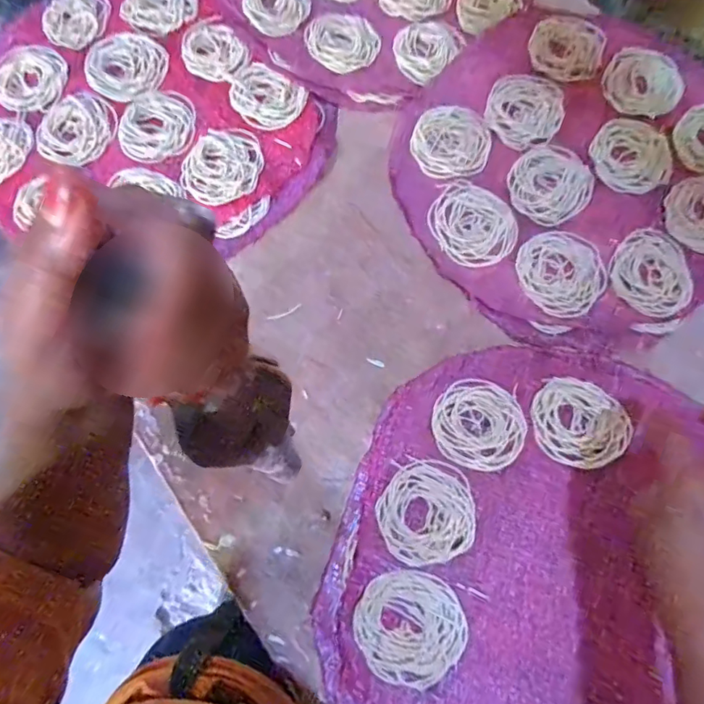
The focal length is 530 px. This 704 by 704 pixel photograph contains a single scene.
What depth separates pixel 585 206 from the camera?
51.8 cm

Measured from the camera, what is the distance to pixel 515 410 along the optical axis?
0.469 metres

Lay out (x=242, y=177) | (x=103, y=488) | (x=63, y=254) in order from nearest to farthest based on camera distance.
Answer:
(x=63, y=254) → (x=103, y=488) → (x=242, y=177)

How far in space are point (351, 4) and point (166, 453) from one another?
0.493 metres

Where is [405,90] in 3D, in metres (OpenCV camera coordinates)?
(0.054, -0.270, 0.529)

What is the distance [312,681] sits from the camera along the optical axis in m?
0.424

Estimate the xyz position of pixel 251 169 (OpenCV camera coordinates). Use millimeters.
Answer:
(-98, -178, 493)

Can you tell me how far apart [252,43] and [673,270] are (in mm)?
461

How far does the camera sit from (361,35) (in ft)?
1.734

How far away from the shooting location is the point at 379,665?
424 millimetres

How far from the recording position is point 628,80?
55.1cm

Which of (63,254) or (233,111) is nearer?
(63,254)

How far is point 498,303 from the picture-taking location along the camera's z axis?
0.490 m

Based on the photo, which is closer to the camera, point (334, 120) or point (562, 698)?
point (562, 698)

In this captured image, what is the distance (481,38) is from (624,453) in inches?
16.80

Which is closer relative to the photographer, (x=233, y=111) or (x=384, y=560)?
(x=384, y=560)

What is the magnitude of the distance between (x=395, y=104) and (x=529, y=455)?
35.6 centimetres

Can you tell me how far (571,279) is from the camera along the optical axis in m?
0.499

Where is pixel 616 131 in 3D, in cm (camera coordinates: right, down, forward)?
(25.9, -22.0, 53.5)

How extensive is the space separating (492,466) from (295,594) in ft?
0.618

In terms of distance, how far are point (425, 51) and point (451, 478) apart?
1.386ft

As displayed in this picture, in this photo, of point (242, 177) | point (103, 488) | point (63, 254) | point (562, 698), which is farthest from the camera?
point (242, 177)

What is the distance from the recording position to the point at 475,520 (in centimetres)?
44.8
